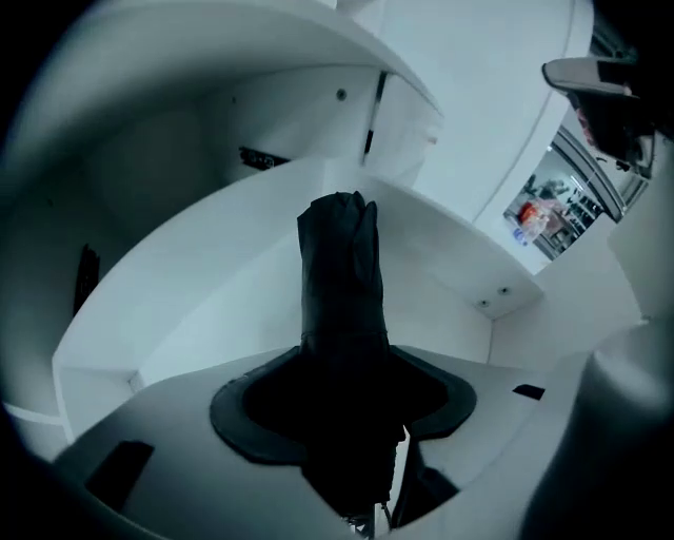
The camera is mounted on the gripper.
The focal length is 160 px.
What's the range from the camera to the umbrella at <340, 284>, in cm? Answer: approx. 10.4 cm
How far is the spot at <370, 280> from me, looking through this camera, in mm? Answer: approx. 109 mm
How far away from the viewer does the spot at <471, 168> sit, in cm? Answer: approx. 50.9 cm
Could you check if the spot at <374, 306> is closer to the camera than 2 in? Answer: no
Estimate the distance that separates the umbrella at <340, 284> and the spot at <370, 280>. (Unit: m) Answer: approx. 0.021 m
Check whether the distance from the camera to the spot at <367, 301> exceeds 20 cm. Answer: no
